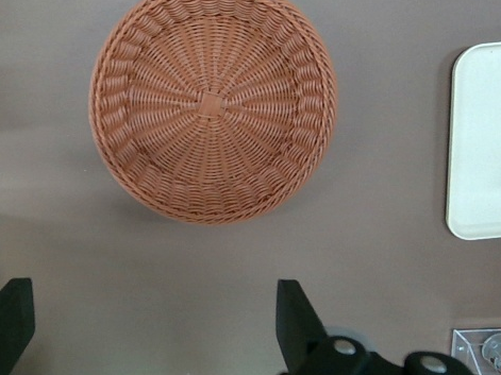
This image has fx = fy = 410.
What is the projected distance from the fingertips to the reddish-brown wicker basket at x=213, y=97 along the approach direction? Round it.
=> About 15 inches.
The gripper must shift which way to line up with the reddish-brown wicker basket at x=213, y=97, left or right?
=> That's right.
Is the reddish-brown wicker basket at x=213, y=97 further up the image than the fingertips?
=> Yes.
